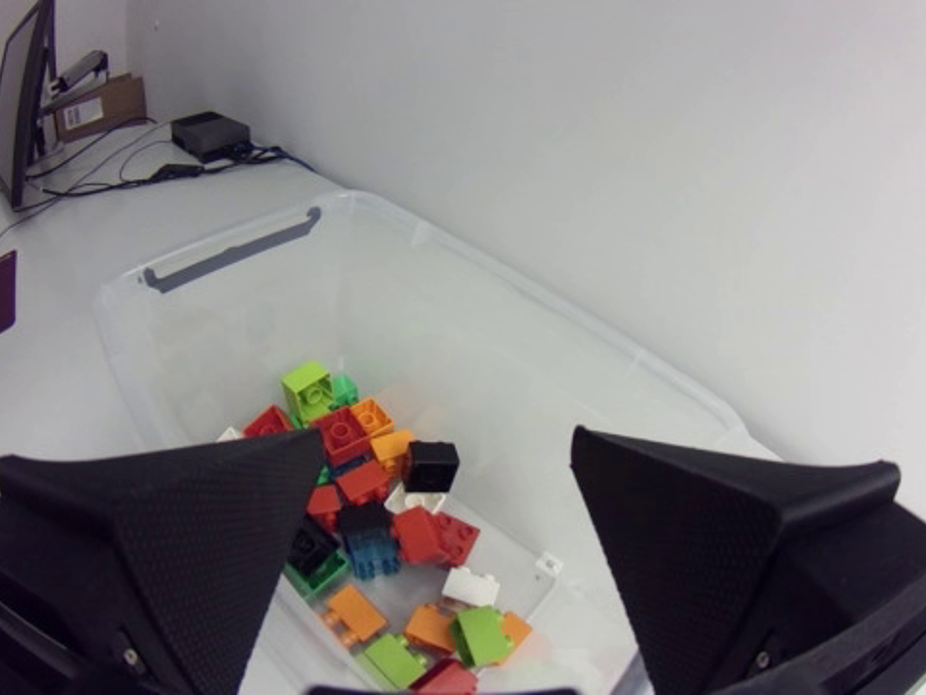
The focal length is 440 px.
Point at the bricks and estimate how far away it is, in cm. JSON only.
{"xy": [375, 512], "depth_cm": 25.6}
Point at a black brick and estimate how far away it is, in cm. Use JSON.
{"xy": [431, 464], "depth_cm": 26.7}
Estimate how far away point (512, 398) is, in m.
0.242
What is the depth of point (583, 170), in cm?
43.4
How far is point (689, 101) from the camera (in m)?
0.326
